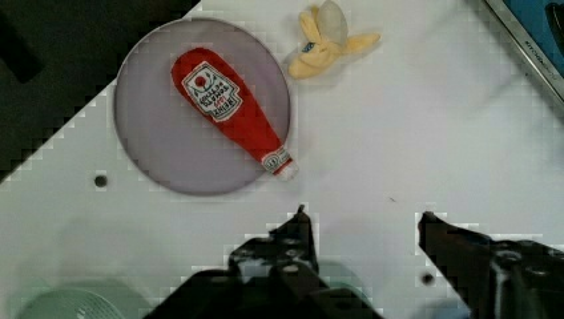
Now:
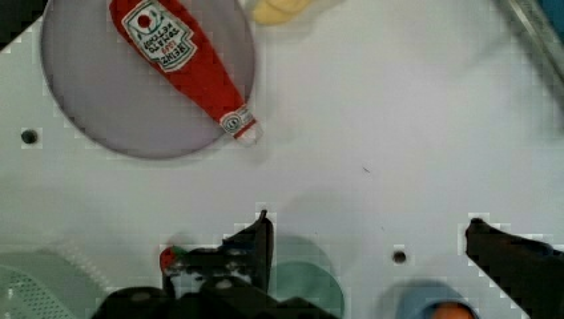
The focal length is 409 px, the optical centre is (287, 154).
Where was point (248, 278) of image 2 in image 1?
on the gripper
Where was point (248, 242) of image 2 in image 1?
on the gripper
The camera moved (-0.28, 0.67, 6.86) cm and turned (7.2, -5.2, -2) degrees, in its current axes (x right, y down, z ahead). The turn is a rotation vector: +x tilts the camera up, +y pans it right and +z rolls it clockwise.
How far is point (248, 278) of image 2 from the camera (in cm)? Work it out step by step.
Same point in image 1: it moves with the camera, so can't triangulate
Depth ≈ 10.7 cm
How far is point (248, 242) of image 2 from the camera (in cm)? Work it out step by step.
Same point in image 1: it moves with the camera, so can't triangulate
Depth ≈ 12.7 cm
